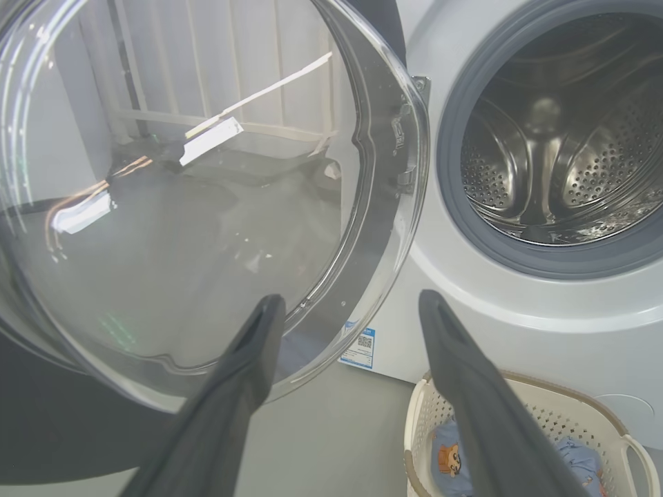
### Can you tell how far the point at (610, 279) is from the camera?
40.9 cm

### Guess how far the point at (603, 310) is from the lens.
42.8 cm

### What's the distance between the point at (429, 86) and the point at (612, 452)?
52.2 cm

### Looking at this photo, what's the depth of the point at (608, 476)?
40.8 cm

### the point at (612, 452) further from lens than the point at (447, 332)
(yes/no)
Yes

